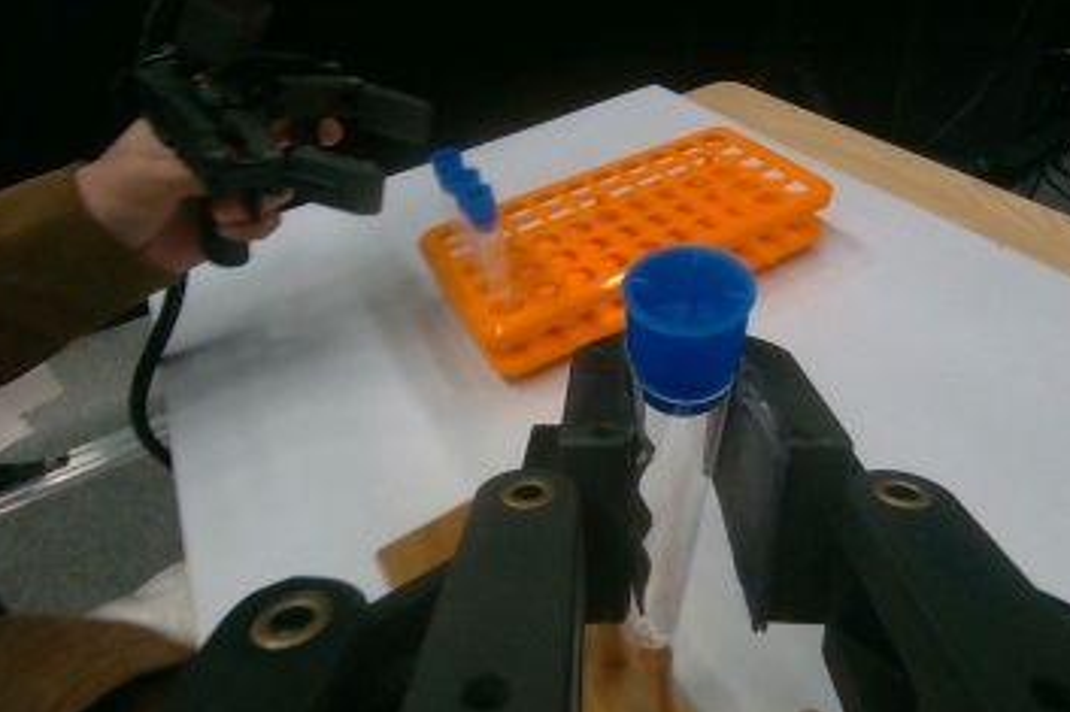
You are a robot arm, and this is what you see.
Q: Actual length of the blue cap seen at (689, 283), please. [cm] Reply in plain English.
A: around 2 cm
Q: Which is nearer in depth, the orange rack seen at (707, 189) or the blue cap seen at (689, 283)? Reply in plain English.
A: The blue cap is closer to the camera.
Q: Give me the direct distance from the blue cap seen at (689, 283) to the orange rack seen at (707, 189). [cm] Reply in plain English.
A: ~37 cm
